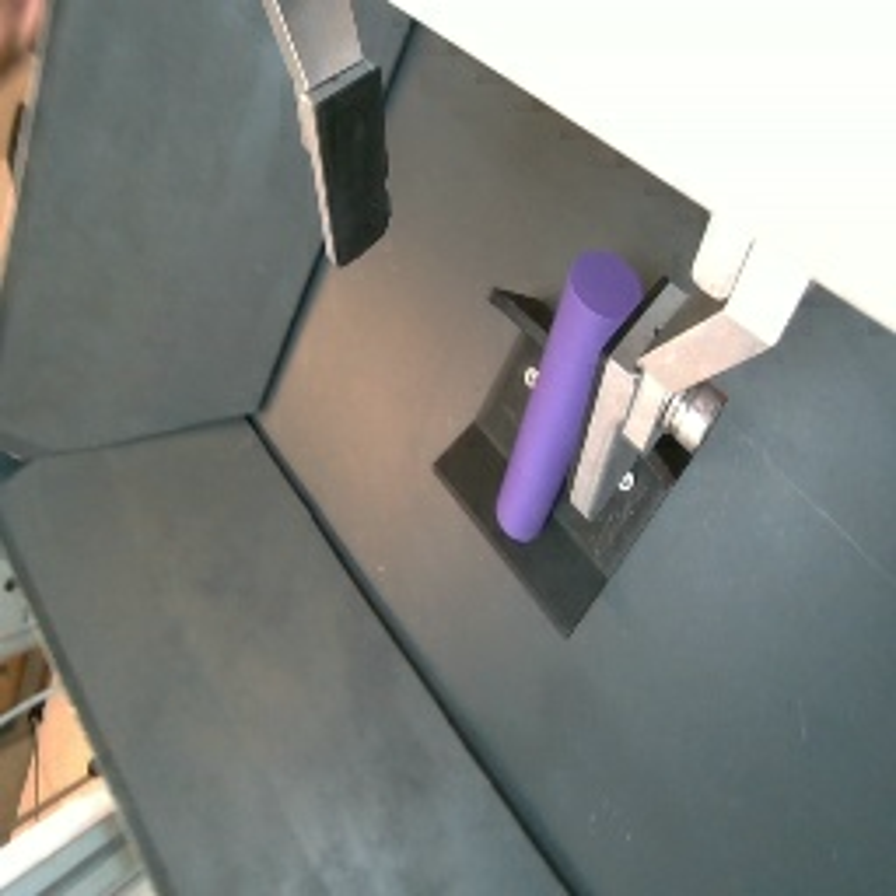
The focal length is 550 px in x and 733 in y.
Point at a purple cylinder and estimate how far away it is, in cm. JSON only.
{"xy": [603, 292], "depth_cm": 23.2}
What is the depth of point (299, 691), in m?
0.419
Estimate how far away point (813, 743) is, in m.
0.301
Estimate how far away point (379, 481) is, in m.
0.438
